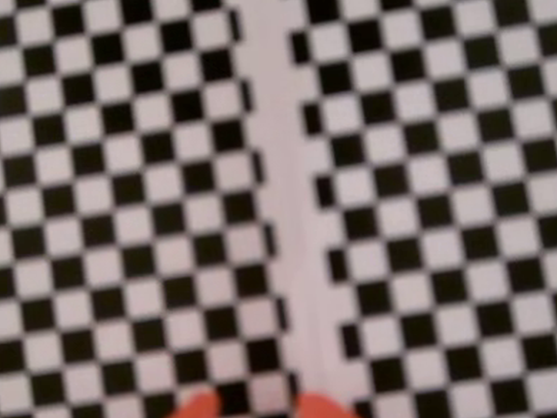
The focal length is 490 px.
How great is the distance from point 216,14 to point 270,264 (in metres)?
0.052

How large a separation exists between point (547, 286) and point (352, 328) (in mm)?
40

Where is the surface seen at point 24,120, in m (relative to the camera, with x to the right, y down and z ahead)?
(-0.052, -0.018, 0.101)

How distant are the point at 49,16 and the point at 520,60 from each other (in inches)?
3.77

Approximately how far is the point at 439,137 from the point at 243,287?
0.050 metres

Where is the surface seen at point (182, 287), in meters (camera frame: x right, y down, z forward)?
(-0.020, 0.016, 0.103)

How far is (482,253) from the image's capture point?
3.99 inches

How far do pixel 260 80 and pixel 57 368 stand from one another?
7.2cm

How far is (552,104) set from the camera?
0.098 meters

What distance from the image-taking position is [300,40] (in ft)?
0.323

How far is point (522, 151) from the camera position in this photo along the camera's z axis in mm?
99

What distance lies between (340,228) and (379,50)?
37mm

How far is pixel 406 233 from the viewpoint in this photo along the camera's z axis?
0.101 m

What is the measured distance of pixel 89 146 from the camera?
10.1 cm

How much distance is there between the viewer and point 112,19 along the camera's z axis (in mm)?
99

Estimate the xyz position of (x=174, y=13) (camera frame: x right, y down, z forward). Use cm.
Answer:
(-2.1, -4.0, 9.8)

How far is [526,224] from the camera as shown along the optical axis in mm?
101

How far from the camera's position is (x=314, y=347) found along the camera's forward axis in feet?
0.340
